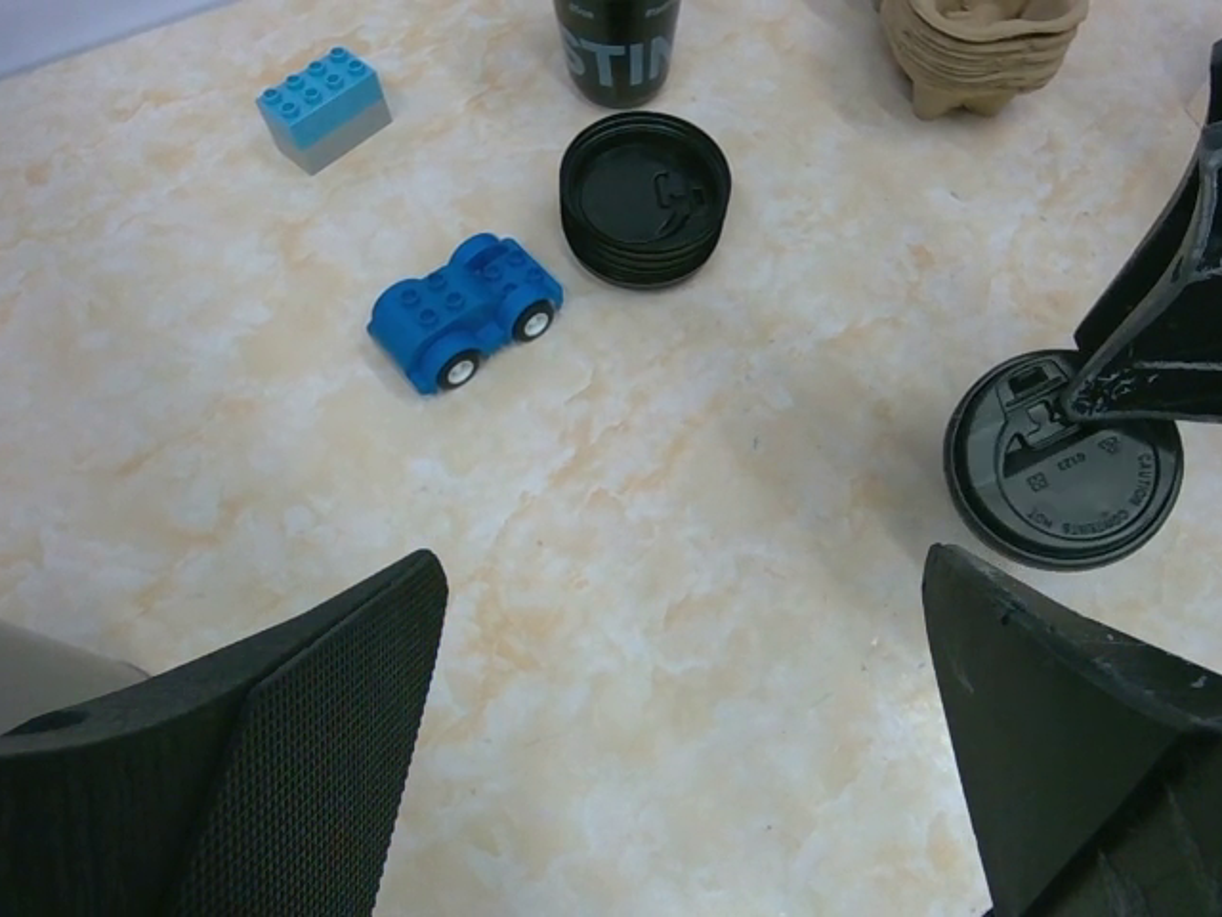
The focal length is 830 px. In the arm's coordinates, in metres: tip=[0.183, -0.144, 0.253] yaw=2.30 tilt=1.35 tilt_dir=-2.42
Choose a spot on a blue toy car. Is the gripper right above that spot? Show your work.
Blue toy car: pixel (447, 316)
Going straight down, the gripper lands at: (664, 758)
Error right in the picture ≈ -0.113 m
Error up in the picture ≈ 0.204 m
Picture right, in the arm's axes = (cos(yaw), sin(yaw)) = (cos(2.30), sin(2.30)) = (-0.666, 0.746)
Picture up, in the arm's axes = (-sin(yaw), cos(yaw)) = (-0.746, -0.666)
Move = error right · picture right + error up · picture up = -0.113 · (-0.666, 0.746) + 0.204 · (-0.746, -0.666) = (-0.077, -0.220) m
New position = tip + move = (0.183, -0.144) + (-0.077, -0.220) = (0.106, -0.364) m
Distance to move = √((-0.077)² + (-0.220)²) = 0.233 m
Lined up (within 0.02 m)? 0.233 ≥ 0.02, so no
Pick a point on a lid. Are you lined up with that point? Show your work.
Lid: pixel (1066, 488)
Going straight down, the gripper lands at: (664, 758)
Error right in the picture ≈ 0.156 m
Error up in the picture ≈ 0.090 m
Picture right, in the arm's axes = (cos(yaw), sin(yaw)) = (cos(2.30), sin(2.30)) = (-0.666, 0.746)
Picture up, in the arm's axes = (-sin(yaw), cos(yaw)) = (-0.746, -0.666)
Move = error right · picture right + error up · picture up = 0.156 · (-0.666, 0.746) + 0.090 · (-0.746, -0.666) = (-0.171, 0.056) m
New position = tip + move = (0.183, -0.144) + (-0.171, 0.056) = (0.012, -0.088) m
Distance to move = √((-0.171)² + 0.056²) = 0.180 m
Lined up (within 0.02 m)? 0.180 ≥ 0.02, so no
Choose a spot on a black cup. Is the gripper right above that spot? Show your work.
Black cup: pixel (627, 37)
Going straight down, the gripper lands at: (664, 758)
Error right in the picture ≈ -0.028 m
Error up in the picture ≈ 0.387 m
Picture right, in the arm's axes = (cos(yaw), sin(yaw)) = (cos(2.30), sin(2.30)) = (-0.666, 0.746)
Picture up, in the arm's axes = (-sin(yaw), cos(yaw)) = (-0.746, -0.666)
Move = error right · picture right + error up · picture up = -0.028 · (-0.666, 0.746) + 0.387 · (-0.746, -0.666) = (-0.270, -0.279) m
New position = tip + move = (0.183, -0.144) + (-0.270, -0.279) = (-0.087, -0.423) m
Distance to move = √((-0.270)² + (-0.279)²) = 0.388 m
Lined up (within 0.02 m)? 0.388 ≥ 0.02, so no
